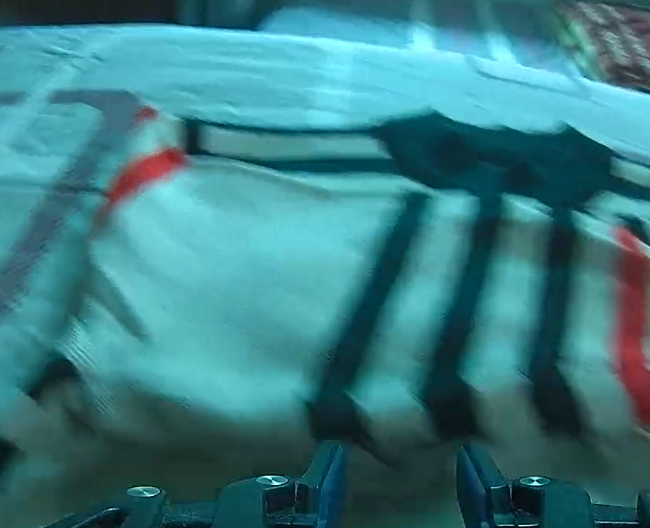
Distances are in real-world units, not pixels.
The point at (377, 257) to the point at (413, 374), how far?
approx. 6.6 cm
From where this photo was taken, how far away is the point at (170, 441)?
approx. 18.8 cm
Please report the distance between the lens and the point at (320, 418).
approx. 18.8 cm
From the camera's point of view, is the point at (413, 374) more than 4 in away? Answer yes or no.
yes
